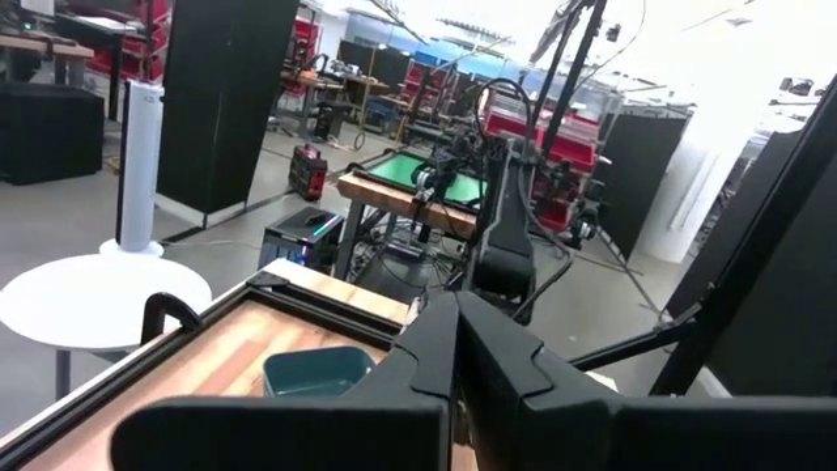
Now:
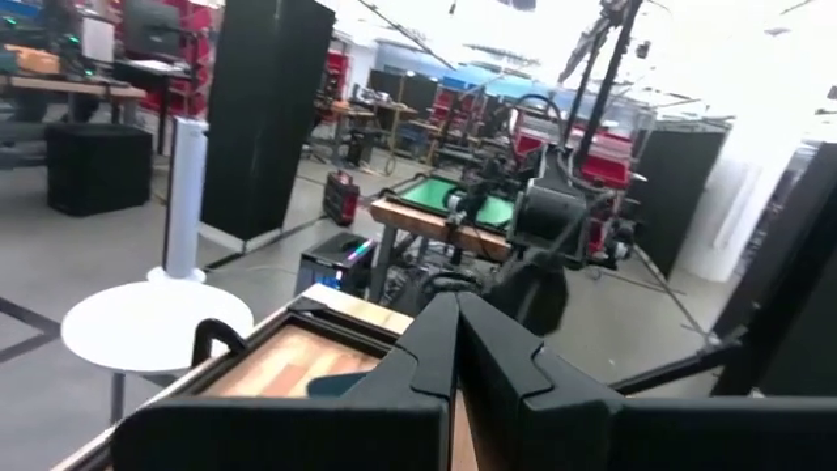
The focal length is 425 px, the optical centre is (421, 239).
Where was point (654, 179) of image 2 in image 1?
[618, 162]
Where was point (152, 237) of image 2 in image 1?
[104, 208]
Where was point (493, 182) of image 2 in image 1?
[462, 159]
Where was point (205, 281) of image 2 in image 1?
[163, 255]
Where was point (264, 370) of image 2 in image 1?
[221, 347]
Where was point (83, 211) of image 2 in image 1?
[26, 179]
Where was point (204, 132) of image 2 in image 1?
[160, 98]
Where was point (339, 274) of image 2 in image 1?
[304, 249]
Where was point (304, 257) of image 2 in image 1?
[268, 232]
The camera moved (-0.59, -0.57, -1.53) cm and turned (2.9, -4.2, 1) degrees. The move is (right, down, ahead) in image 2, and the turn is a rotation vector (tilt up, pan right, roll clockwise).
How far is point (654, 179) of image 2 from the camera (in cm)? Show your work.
In image 1: (618, 162)
Lens distortion: small
Without the rotation = (618, 162) rotated by (-2.9, 4.2, -1) degrees = (654, 178)
Disparity in y = 178 - 179 = -1 px, too small to triangulate
Depth: about 495.5 cm
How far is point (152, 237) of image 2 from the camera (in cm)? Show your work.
In image 1: (104, 208)
Lens distortion: small
Without the rotation = (104, 208) rotated by (-2.9, 4.2, -1) degrees = (150, 236)
Disparity in x = 150 - 152 = -2 px, too small to triangulate
Depth: about 296.3 cm
